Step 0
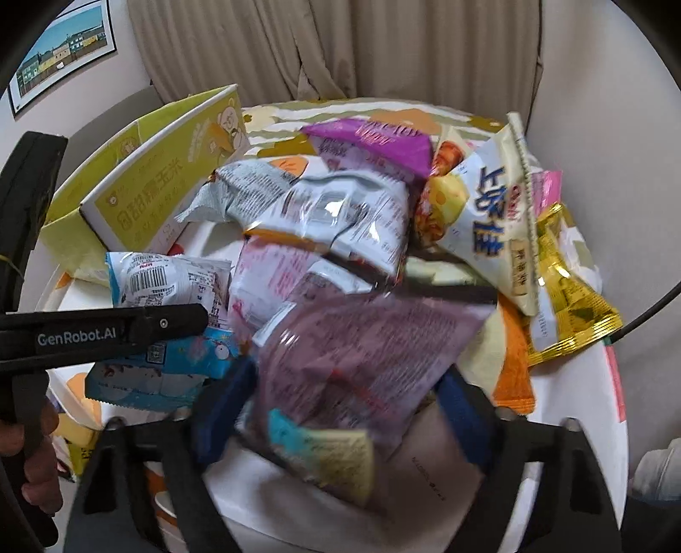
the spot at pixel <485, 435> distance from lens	6 cm
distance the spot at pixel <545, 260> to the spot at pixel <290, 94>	146 cm
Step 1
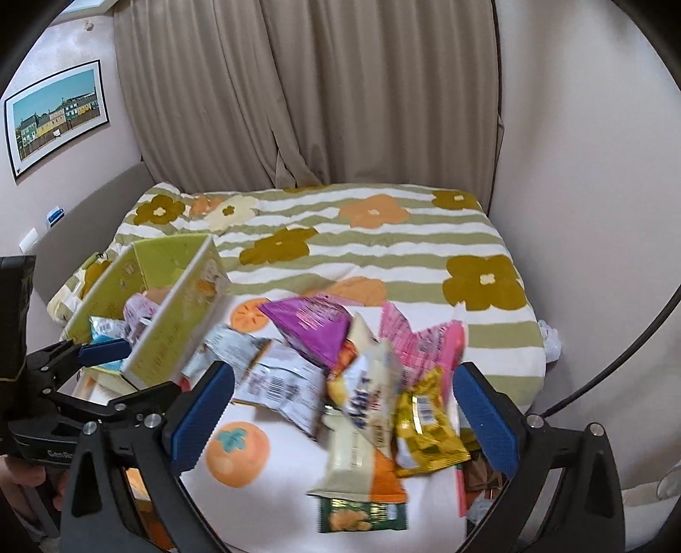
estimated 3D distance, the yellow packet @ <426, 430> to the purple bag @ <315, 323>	18 cm
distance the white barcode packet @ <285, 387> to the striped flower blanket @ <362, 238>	71 cm
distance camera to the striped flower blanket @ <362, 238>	91 cm
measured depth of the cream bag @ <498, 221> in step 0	12 cm
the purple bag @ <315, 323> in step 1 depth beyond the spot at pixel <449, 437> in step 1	11 cm
